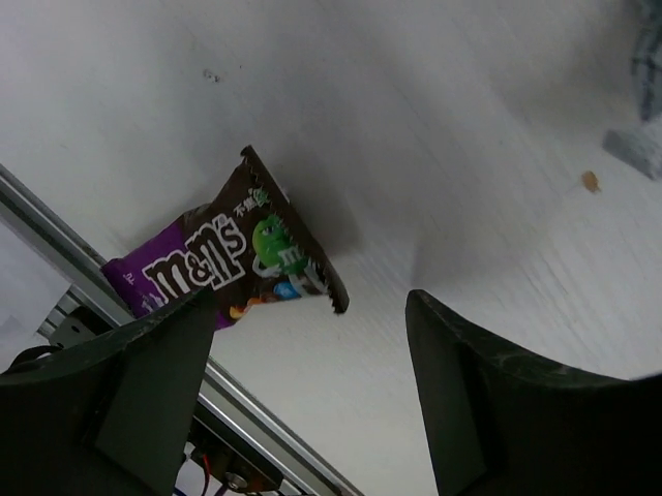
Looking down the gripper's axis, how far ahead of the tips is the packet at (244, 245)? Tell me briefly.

The packet at (244, 245): 0.011 meters.

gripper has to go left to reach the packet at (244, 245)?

Yes.

